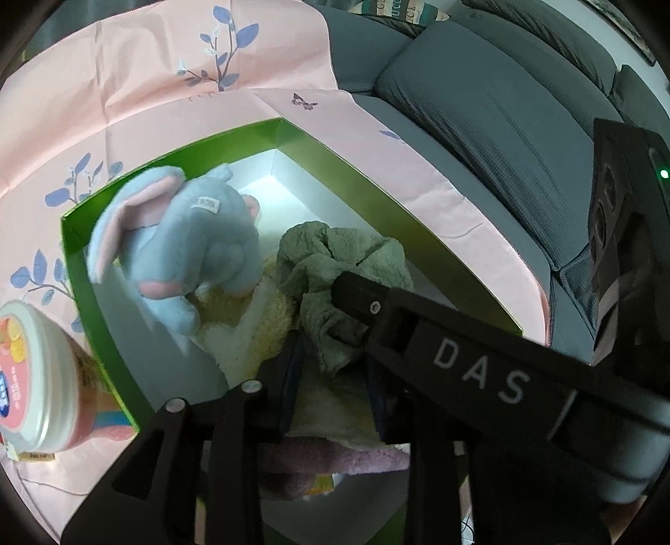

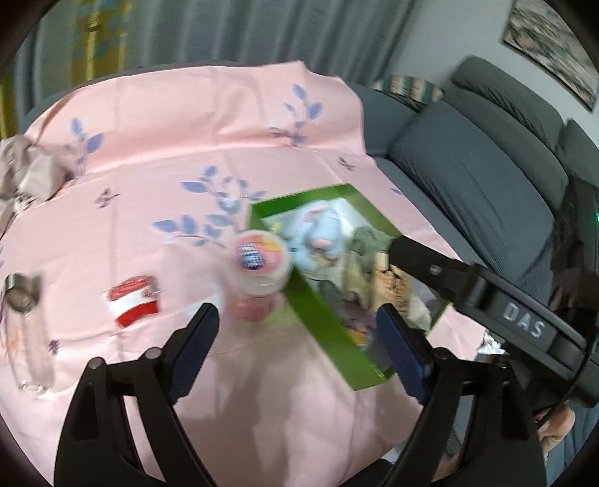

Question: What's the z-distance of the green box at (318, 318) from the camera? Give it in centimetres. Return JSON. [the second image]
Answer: {"value_cm": 24.8}

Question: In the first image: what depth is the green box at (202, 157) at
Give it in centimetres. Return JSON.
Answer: {"value_cm": 16.4}

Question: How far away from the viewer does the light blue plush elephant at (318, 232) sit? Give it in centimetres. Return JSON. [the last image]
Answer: {"value_cm": 28.0}

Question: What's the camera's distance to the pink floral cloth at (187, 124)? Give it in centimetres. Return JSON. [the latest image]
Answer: {"value_cm": 44.5}

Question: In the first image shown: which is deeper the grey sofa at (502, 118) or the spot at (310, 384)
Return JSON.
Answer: {"value": "grey sofa at (502, 118)"}

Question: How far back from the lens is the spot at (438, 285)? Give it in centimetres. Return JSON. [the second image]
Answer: {"value_cm": 9.6}

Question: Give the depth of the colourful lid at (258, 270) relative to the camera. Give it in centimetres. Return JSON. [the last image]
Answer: {"value_cm": 20.0}

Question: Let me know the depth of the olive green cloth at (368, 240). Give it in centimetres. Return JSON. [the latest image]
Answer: {"value_cm": 30.5}

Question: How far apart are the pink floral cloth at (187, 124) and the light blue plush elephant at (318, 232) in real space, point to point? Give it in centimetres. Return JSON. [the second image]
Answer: {"value_cm": 43.4}

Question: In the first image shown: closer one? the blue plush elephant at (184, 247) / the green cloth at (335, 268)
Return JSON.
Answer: {"value": "blue plush elephant"}

